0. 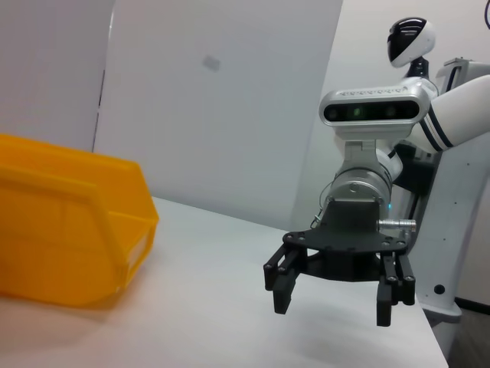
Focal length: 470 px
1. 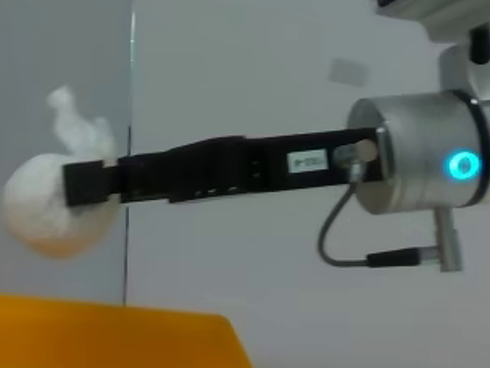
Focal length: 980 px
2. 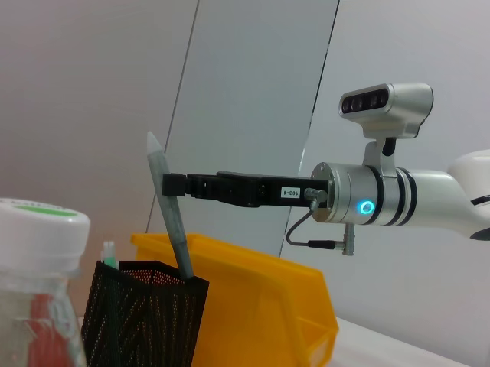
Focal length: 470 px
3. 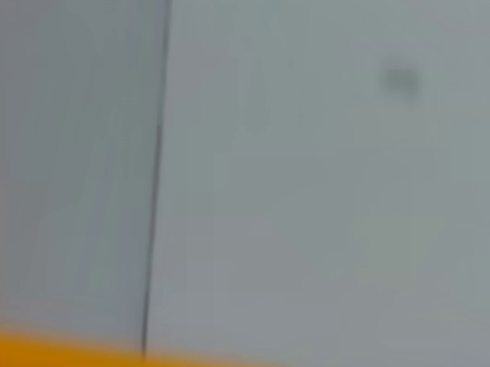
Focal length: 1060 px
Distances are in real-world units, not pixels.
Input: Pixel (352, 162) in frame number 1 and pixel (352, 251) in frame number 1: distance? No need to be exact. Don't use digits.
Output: Thirty-nine centimetres
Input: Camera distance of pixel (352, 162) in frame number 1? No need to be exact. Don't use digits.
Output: Forty-six centimetres
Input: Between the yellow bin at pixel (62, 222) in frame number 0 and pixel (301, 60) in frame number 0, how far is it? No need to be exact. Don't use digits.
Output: Fifty-six centimetres
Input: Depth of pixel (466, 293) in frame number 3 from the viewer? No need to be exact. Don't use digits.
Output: Eighty-three centimetres
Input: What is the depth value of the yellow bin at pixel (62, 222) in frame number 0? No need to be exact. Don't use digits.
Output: Forty centimetres
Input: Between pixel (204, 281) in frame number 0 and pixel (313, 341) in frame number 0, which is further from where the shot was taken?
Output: Pixel (204, 281) in frame number 0
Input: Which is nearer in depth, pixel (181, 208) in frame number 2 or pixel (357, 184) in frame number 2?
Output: Pixel (357, 184) in frame number 2
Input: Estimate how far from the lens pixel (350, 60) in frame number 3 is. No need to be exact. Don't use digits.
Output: Eighty-four centimetres
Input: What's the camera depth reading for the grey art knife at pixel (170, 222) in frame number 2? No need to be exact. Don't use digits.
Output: Forty-one centimetres
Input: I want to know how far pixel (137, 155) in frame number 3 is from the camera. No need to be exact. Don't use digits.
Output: Eighty-six centimetres
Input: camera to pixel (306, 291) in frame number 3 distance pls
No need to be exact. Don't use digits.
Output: Eighty-seven centimetres
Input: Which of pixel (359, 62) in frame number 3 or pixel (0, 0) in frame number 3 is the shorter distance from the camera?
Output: Pixel (0, 0) in frame number 3
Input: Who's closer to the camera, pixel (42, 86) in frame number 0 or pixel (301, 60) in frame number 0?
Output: Pixel (42, 86) in frame number 0
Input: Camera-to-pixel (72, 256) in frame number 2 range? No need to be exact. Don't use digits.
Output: Fifteen centimetres
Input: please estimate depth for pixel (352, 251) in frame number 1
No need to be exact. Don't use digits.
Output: Eighty-five centimetres
